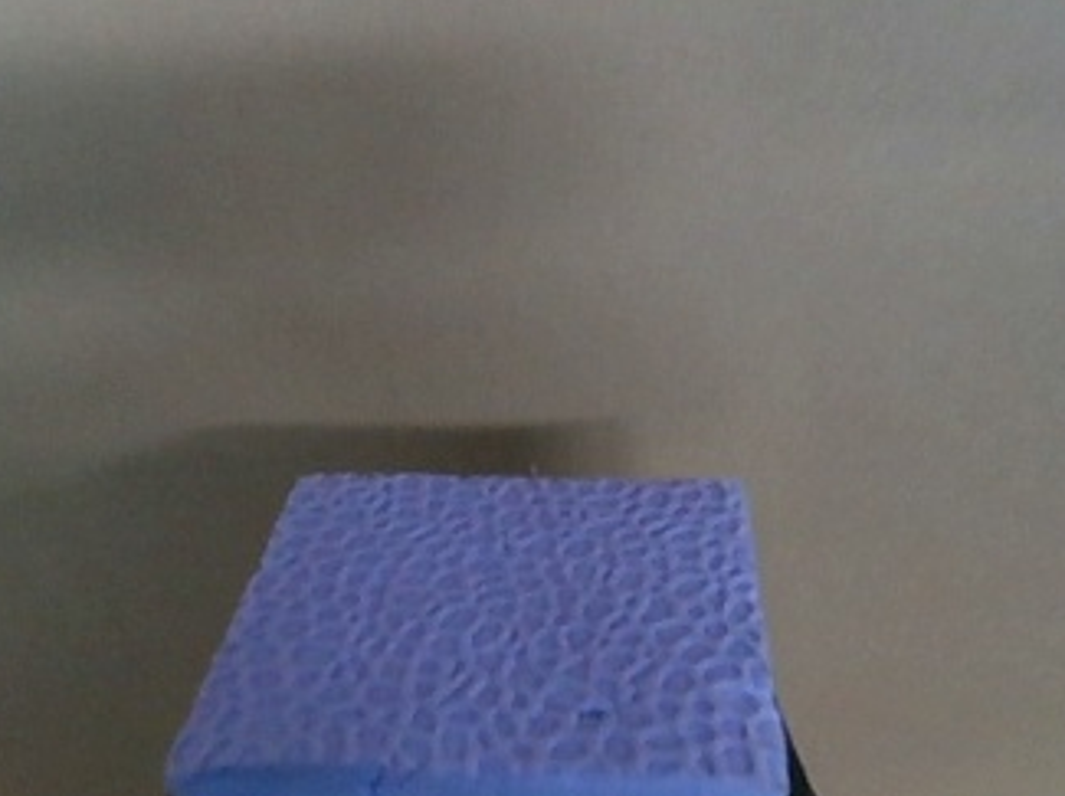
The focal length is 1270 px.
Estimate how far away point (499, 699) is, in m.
0.127
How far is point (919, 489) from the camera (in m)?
0.217
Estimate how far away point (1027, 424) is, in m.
0.214
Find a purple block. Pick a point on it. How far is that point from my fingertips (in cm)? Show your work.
Where the fingertips would meet: at (507, 735), depth ≈ 16.4 cm
Purple block: at (476, 768), depth ≈ 11.7 cm
Forward = object depth − fingertip depth = 11.7 − 16.4 = -4.7 cm
Right of the fingertips ≈ 0.0 cm
Down from the fingertips ≈ -1.4 cm
Straight-line distance = √(forward² + right² + down²) = √((-4.7)² + 0.0² + (-1.4)²) = 4.9 cm
